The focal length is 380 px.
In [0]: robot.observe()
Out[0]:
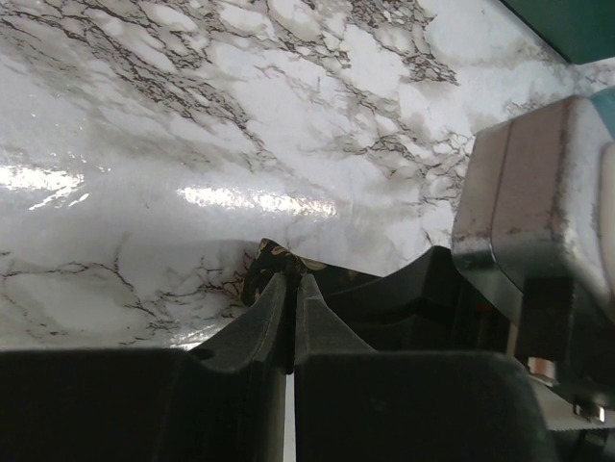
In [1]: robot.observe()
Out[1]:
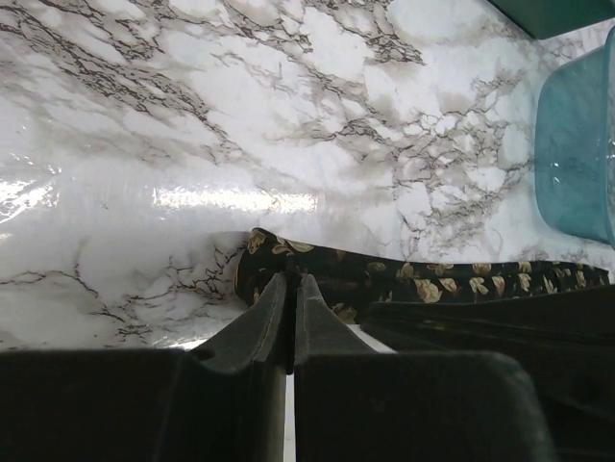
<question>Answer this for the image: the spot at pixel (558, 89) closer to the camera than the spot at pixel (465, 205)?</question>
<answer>no</answer>
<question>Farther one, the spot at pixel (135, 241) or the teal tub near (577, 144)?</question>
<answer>the teal tub near (577, 144)</answer>
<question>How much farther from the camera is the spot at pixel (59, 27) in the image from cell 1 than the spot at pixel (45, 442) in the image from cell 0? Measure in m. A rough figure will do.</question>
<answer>0.13 m</answer>
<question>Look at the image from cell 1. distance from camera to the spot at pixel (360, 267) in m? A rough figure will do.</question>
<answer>around 0.26 m</answer>
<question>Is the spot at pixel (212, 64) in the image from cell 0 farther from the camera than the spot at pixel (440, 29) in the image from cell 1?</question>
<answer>no</answer>
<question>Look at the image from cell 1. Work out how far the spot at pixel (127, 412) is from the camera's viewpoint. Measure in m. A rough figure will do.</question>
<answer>around 0.03 m</answer>
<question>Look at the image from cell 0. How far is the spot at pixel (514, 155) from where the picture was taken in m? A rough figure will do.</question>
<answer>around 0.08 m</answer>
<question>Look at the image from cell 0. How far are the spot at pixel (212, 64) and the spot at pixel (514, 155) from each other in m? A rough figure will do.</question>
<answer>around 0.17 m</answer>
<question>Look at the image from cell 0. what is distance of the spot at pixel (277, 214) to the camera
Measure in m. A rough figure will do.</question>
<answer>around 0.22 m</answer>
